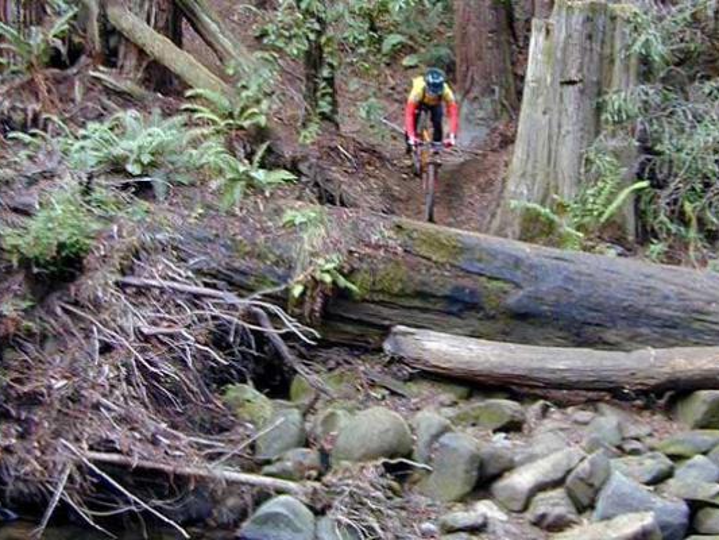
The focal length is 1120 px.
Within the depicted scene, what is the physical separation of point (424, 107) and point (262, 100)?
1.55m

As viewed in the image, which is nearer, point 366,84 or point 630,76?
point 630,76

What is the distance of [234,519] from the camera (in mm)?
7590

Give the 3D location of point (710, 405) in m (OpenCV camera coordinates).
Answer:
(2.57, 0.99, 8.22)

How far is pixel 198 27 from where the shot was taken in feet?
39.1

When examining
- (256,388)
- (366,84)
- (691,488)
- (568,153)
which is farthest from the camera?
(366,84)

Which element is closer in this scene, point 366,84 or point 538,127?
point 538,127

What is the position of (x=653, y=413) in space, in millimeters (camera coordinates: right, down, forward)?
(2227, 1088, 8506)

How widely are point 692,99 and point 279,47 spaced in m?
4.38

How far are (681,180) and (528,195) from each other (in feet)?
5.07

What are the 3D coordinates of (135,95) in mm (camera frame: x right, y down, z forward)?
(-2234, -1743, 11228)

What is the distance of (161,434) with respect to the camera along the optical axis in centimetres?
777

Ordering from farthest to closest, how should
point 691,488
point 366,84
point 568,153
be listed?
1. point 366,84
2. point 568,153
3. point 691,488

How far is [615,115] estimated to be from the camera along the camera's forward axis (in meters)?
10.5

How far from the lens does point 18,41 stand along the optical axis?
1101 centimetres

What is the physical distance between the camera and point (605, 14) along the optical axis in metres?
10.5

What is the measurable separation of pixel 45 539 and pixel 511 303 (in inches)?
154

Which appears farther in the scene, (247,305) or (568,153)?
(568,153)

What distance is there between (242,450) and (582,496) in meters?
2.36

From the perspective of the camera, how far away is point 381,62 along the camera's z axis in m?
15.8

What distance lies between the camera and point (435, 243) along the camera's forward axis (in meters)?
9.11

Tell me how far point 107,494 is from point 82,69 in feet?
17.2

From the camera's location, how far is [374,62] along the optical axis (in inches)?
612
